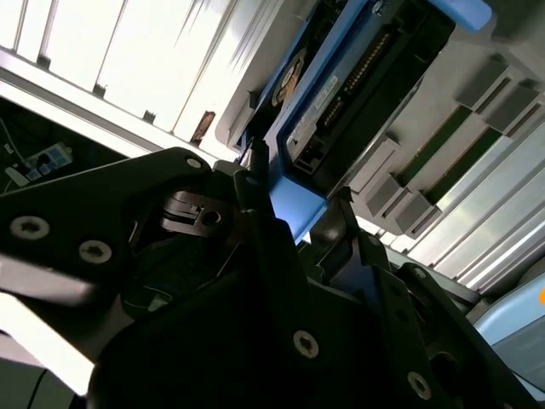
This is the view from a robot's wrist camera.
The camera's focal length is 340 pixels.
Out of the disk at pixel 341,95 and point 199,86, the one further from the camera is point 199,86.
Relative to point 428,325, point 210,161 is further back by 18.5 centimetres.
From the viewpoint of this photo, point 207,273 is 9.9 centimetres away.
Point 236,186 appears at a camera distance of 11.0 centimetres.
